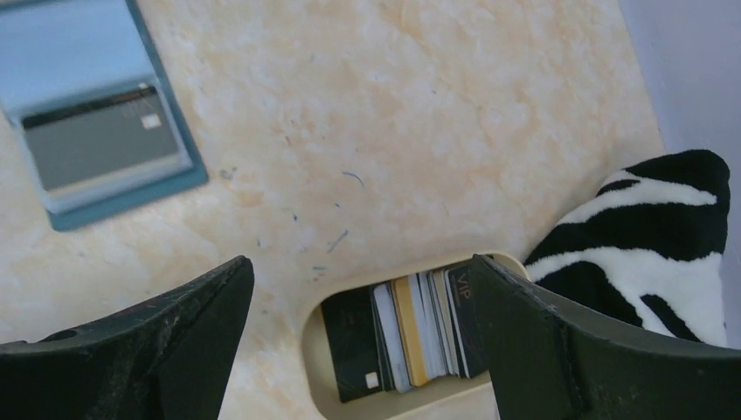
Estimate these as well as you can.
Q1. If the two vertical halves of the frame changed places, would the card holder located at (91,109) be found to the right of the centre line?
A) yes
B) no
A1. A

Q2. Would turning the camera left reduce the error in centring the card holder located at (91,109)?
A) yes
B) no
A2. A

